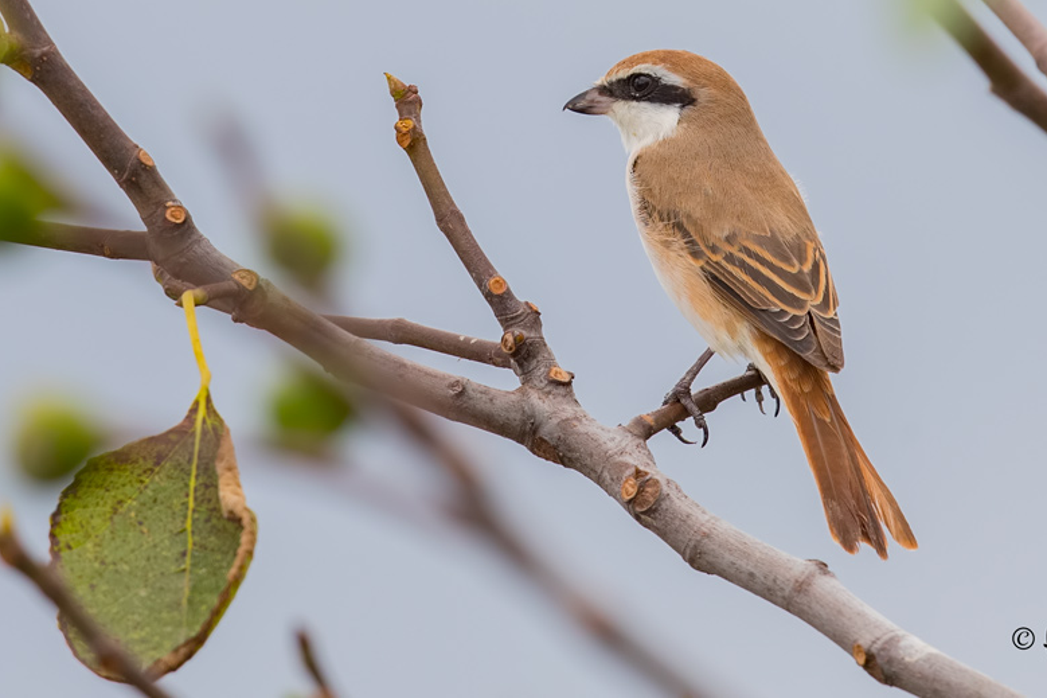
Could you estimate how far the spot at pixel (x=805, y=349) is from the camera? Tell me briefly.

576 mm from the camera.

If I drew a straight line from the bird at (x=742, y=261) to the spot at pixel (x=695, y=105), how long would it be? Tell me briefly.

I'd say 114 mm.

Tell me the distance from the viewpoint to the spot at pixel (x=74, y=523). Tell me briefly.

Maybe 278 mm.

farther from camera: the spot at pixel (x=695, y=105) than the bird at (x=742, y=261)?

yes

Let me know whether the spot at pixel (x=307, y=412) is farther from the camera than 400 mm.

no

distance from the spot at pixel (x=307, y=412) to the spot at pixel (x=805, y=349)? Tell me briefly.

They're about 320 mm apart.

